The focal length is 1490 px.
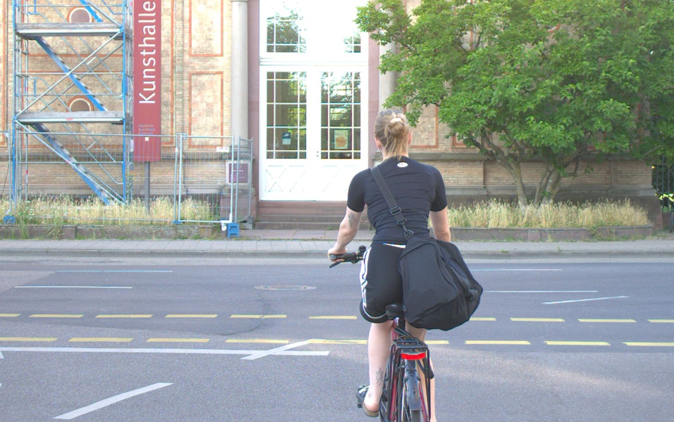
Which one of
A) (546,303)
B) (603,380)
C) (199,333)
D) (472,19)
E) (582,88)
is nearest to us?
(603,380)

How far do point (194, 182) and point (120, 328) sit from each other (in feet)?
71.1

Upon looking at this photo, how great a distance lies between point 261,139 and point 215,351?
23.6 meters

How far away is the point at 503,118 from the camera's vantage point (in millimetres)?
31213

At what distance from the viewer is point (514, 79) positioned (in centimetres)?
3246

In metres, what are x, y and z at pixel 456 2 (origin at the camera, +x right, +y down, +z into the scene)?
(2.57, -4.44, 32.10)

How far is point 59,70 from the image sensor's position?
3609 cm

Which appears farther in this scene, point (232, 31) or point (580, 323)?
point (232, 31)

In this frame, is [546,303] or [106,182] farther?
[106,182]

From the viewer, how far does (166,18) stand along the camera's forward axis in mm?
32654

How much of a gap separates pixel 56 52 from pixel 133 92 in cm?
210

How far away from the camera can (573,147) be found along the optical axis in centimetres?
3104

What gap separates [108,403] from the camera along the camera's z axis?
9940 mm

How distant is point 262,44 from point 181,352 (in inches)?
947

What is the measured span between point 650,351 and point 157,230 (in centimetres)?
2008

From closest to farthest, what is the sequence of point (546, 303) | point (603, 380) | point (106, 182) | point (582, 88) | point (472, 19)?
point (603, 380)
point (546, 303)
point (582, 88)
point (472, 19)
point (106, 182)

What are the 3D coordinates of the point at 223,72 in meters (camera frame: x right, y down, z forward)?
(-2.74, -3.33, 36.09)

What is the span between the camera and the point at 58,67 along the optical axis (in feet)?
118

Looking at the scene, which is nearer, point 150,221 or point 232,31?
point 150,221

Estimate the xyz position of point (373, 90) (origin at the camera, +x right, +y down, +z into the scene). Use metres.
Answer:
(0.90, -2.91, 36.35)

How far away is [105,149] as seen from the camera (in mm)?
36143

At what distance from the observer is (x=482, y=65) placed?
1228 inches

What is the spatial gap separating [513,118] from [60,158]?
11338 millimetres
